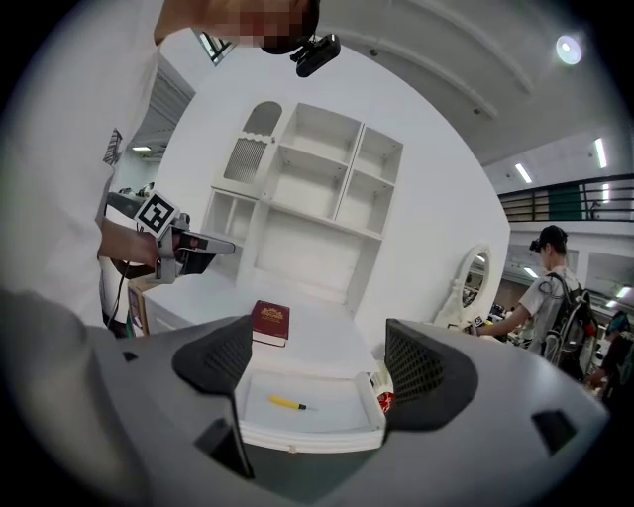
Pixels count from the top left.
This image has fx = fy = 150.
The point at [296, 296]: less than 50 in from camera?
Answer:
yes
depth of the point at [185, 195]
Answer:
38.5 in
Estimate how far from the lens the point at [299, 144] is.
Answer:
36.2 in
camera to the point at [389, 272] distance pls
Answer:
40.1 in
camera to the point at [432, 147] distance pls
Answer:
37.5 in
